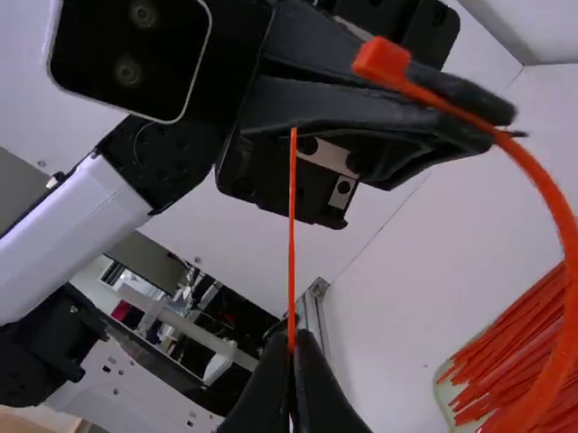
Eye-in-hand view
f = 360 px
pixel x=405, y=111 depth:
3 inches.
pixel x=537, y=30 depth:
24 inches.
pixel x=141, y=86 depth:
4 inches.
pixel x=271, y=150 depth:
5 inches.
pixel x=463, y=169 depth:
27 inches.
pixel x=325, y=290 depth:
34 inches.
